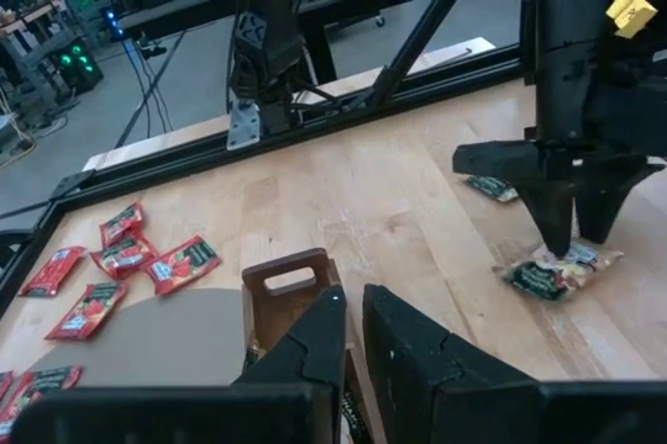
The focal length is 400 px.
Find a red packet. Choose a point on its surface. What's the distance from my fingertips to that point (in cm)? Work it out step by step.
Where the fingertips would meet: at (349, 295), depth ≈ 11.0 cm
Red packet: at (192, 259), depth ≈ 44.0 cm
Forward = object depth − fingertip depth = 44.0 − 11.0 = 33.0 cm
Right of the fingertips ≈ -14.2 cm
Down from the fingertips ≈ 1.8 cm
Total distance = √(forward² + right² + down²) = √(33.0² + (-14.2)² + 1.8²) = 36.0 cm
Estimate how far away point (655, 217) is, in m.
0.32
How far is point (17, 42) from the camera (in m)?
3.92
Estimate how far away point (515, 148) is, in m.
0.27
